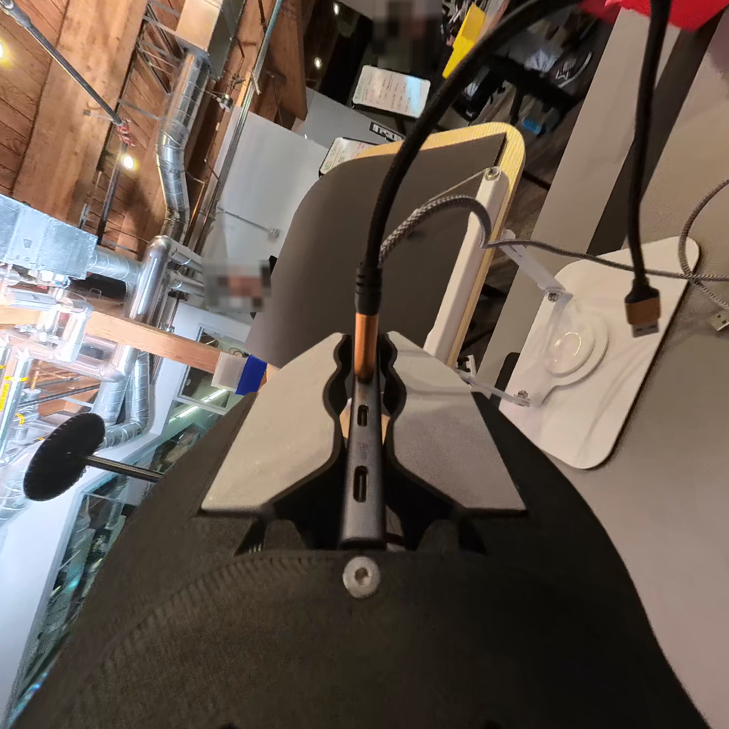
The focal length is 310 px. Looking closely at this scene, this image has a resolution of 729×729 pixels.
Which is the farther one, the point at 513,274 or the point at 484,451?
the point at 513,274

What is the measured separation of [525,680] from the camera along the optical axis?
39 millimetres

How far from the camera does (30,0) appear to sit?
1.976 m

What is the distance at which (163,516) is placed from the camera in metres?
0.061

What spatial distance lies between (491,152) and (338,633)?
36.4 cm

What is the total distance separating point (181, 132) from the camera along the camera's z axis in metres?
2.636

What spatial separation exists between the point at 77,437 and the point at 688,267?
2.035 m

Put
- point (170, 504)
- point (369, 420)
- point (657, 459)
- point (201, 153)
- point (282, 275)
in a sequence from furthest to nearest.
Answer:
point (201, 153)
point (282, 275)
point (657, 459)
point (369, 420)
point (170, 504)

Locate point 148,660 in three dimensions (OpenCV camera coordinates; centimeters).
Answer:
(-2.9, 3.9, 4.1)

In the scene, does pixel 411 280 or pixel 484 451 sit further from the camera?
pixel 411 280

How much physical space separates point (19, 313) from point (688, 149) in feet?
10.291

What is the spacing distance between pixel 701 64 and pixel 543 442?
41.9cm

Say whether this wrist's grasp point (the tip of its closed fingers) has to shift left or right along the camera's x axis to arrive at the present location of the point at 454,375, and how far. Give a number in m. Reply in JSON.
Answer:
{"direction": "right", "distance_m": 0.029}

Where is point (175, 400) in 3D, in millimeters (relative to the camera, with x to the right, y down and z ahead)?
(-2337, 448, 3777)

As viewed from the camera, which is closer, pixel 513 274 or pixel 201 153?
pixel 513 274

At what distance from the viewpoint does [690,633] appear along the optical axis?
0.185m

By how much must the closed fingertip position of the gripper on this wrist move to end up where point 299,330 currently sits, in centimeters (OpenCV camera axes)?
(-8.2, -3.2, 24.3)

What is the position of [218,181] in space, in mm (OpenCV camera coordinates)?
(-1805, -2259, 3771)

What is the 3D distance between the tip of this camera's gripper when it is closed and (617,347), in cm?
28.0

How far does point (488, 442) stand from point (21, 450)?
3.590 meters

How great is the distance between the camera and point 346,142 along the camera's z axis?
1.375 meters

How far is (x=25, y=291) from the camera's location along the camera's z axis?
1.712 metres

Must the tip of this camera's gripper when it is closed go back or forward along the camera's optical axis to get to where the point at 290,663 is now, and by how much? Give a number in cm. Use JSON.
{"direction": "back", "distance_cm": 10.2}

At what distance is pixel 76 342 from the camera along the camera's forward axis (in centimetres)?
214.8

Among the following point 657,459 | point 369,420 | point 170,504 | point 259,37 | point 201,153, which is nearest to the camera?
point 170,504

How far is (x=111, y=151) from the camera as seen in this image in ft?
9.440

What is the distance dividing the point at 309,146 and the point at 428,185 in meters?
4.897
